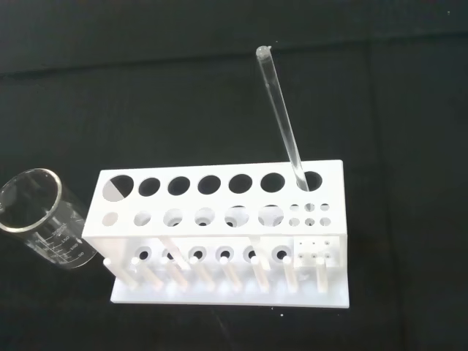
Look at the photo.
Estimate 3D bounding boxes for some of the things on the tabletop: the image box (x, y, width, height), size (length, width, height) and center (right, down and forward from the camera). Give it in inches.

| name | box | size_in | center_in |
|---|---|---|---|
| white test tube rack | [83, 160, 266, 148] | [8.8, 3.9, 3.6] | [-0.5, 2.3, 16.3] |

